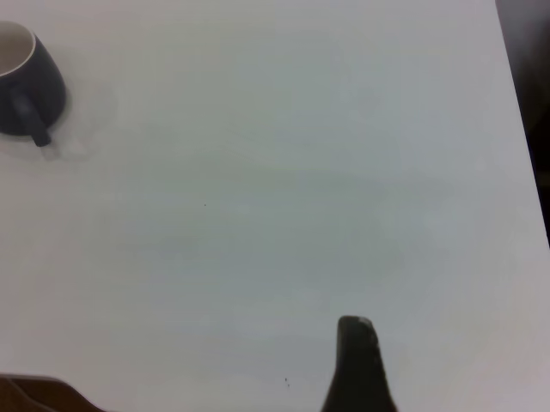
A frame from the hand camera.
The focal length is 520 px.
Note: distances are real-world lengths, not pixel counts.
Kindly provide the distance between the point at (458, 317) and the point at (278, 312).
=> approx 16.5 cm
Camera distance of the grey cup at (29, 79)?
=> About 51.4 cm.
is the camera less than 70 cm away from the point at (278, 312)
=> Yes
Compute the depth of the point at (339, 246) in camera coordinates.
=> The camera is 51.6 cm from the point at (339, 246).
I wonder if the point at (537, 268) is further away from the camera than the point at (345, 34).
=> No
